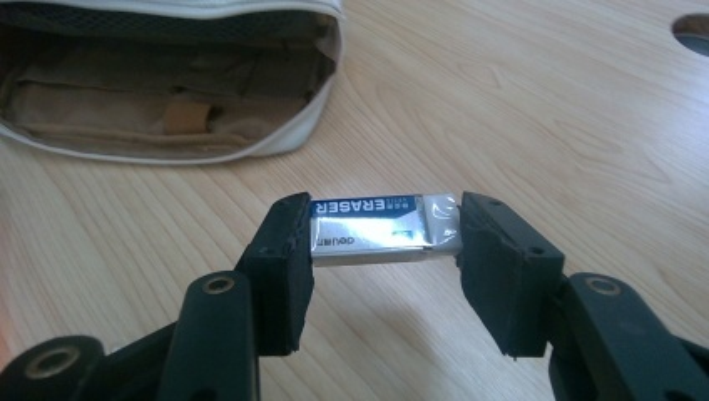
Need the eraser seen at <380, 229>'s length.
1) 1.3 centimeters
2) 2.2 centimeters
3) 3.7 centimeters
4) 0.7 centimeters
3

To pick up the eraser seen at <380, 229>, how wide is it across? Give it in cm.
1.7 centimeters

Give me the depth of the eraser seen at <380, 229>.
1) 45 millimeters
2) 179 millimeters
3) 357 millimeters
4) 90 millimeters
4

